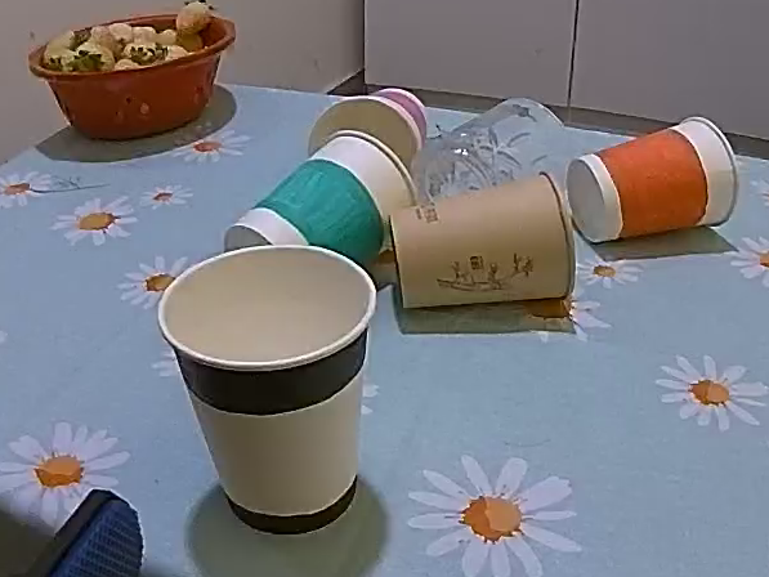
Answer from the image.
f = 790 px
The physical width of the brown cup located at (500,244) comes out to 6 cm.
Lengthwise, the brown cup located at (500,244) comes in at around 9 cm.
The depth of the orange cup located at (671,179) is 47 cm.
